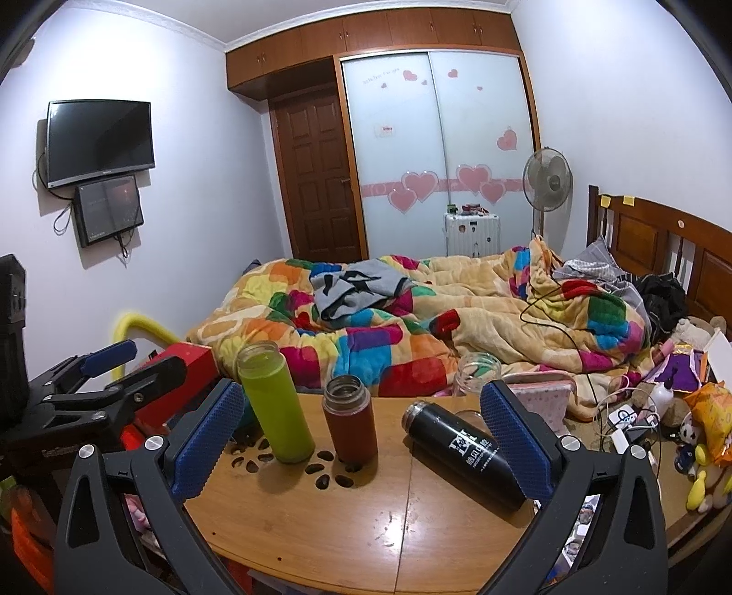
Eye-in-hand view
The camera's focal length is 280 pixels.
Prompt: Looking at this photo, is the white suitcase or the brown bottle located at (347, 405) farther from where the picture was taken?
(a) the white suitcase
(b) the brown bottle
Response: a

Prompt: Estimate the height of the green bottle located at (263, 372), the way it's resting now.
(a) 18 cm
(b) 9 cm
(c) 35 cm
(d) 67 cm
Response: a

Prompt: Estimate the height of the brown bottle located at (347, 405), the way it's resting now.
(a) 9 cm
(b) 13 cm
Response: b

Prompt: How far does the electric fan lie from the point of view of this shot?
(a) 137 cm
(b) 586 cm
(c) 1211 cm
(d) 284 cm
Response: a

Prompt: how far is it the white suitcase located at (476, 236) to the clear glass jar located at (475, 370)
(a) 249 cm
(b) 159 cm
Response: b

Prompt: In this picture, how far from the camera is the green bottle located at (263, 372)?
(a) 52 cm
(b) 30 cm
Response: b

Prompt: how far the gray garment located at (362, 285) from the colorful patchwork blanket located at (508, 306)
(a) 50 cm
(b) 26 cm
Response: a

